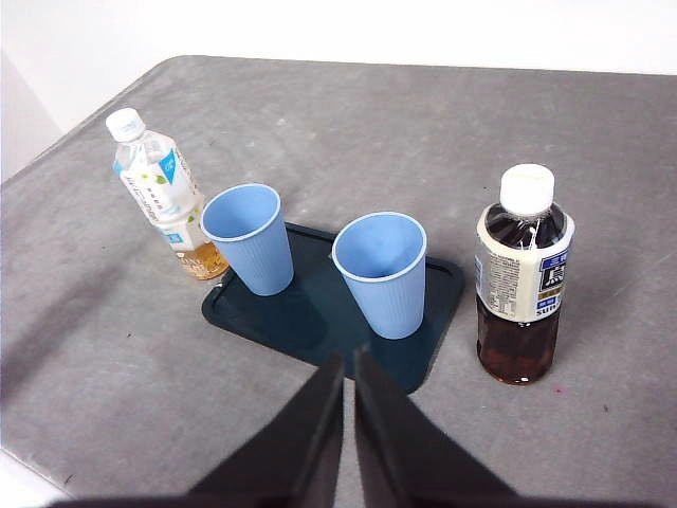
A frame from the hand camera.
the spot at (329, 264) distance from viewpoint	555 millimetres
camera depth of the spot at (600, 90)	673 millimetres
depth at the spot at (122, 166)	468 millimetres
